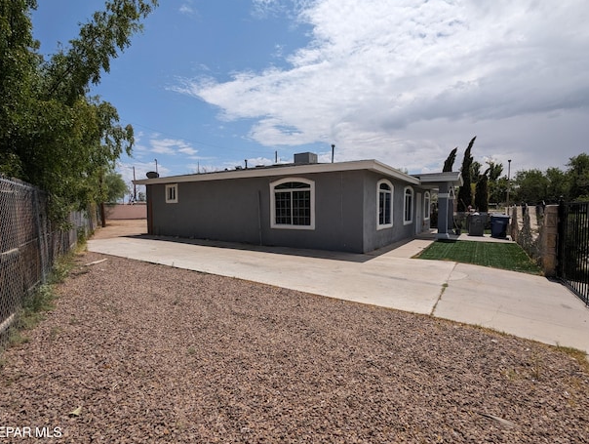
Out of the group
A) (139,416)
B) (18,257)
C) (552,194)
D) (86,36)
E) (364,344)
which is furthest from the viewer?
(552,194)

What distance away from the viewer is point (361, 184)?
9533mm

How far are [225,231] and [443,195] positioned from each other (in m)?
9.46

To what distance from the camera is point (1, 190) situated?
3.89 meters

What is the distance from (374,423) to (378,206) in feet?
29.6

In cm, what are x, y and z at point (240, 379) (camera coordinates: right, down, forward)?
(-47, 138, 286)

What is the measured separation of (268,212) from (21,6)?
8.00 m

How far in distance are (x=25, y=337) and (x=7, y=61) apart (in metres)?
3.80

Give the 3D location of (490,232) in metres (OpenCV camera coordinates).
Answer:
(11.06, 0.60, 18.19)

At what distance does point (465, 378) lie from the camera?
2898 millimetres

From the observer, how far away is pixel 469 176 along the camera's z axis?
25582 millimetres

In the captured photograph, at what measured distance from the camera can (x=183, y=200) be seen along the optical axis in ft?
47.8

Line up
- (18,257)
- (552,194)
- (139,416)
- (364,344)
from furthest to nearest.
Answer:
(552,194), (18,257), (364,344), (139,416)

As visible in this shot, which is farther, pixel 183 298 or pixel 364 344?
pixel 183 298

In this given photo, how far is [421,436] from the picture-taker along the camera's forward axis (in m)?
2.17

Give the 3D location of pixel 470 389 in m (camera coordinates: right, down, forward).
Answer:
(1.48, 1.41, 2.72)

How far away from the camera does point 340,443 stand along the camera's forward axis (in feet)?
6.92

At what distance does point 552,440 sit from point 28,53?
7.98 m

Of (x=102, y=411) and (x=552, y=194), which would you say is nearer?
(x=102, y=411)

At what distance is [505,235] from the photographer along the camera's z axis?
15.3 metres

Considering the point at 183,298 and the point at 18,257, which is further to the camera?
the point at 183,298

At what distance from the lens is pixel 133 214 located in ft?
111

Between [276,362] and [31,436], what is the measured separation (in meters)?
1.84
